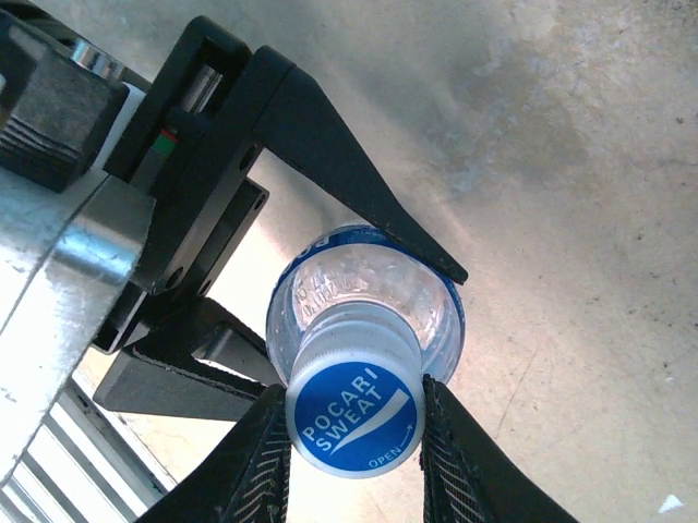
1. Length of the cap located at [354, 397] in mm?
40 mm
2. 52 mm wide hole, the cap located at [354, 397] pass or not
yep
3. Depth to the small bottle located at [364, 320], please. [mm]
101 mm
